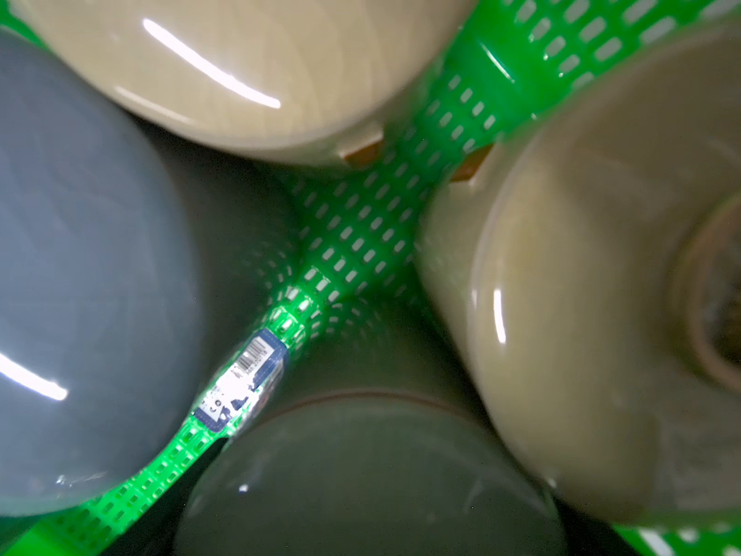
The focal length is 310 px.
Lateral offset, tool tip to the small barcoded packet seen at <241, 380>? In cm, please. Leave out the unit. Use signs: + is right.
-6
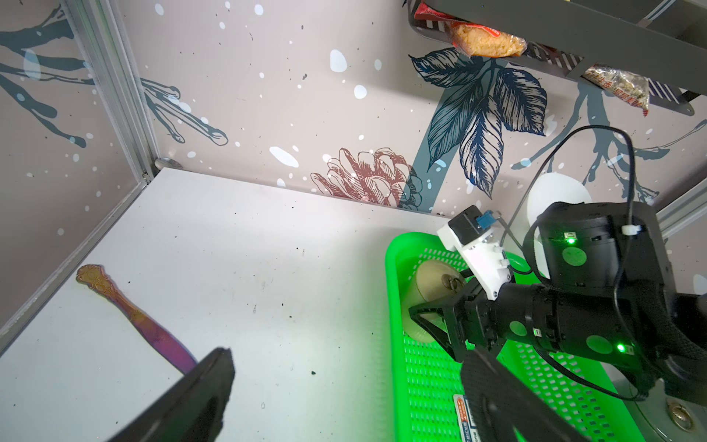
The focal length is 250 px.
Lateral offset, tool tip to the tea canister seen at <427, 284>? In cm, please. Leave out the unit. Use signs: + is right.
10
